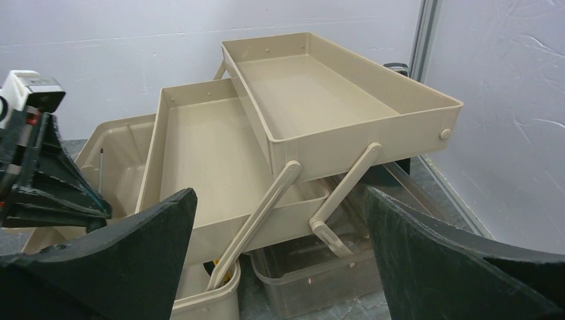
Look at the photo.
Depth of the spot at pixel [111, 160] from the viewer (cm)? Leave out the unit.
53.7
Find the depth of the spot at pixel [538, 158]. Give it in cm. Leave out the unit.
36.9
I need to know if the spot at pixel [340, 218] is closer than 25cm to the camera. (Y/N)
N
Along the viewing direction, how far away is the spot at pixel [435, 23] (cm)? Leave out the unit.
57.4
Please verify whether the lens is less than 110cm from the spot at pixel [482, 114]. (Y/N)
Y
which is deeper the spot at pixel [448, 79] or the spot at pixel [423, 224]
spot at pixel [448, 79]
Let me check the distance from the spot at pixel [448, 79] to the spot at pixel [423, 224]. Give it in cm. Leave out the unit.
56.3
